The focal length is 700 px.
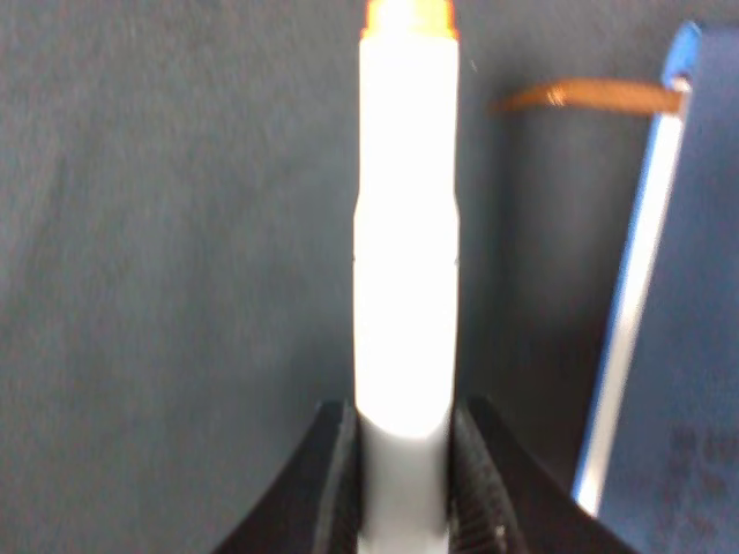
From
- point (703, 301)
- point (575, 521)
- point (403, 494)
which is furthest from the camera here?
point (703, 301)

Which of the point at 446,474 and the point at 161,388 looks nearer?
the point at 446,474

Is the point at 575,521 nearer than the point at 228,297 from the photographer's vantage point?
Yes

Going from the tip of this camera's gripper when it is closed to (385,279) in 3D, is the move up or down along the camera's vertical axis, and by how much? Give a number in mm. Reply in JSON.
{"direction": "up", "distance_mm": 30}

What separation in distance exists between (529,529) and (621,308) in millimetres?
92

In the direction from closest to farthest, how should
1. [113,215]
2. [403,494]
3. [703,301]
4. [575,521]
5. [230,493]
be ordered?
[575,521] < [403,494] < [703,301] < [113,215] < [230,493]

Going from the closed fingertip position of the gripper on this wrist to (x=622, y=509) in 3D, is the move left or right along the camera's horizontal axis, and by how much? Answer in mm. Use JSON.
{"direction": "right", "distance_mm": 55}

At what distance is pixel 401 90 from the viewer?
0.327 ft

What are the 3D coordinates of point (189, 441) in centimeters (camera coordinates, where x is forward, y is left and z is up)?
(18.9, 5.0, -4.3)

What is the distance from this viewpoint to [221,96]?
16.6 cm

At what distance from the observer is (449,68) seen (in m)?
0.101

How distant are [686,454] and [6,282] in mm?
168

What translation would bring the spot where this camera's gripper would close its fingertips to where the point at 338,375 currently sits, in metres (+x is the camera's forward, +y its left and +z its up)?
(0.062, 0.013, 0.005)

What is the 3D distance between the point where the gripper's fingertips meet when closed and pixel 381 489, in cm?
1.4

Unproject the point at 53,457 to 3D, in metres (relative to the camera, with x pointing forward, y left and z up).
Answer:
(0.189, 0.086, -0.047)

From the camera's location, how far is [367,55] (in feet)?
0.334

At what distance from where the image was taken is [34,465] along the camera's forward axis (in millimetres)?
189

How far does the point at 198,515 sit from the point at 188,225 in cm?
8.2

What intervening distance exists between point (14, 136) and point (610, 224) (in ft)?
0.478

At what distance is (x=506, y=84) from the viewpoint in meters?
0.168

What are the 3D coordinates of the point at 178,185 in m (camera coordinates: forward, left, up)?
(0.171, 0.048, 0.023)

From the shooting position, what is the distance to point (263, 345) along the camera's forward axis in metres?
0.183

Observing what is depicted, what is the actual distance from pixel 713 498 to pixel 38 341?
168mm

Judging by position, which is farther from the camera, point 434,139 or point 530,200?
point 530,200

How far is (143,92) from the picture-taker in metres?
0.165

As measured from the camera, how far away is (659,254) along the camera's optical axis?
0.151 metres

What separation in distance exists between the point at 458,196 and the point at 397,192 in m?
0.074
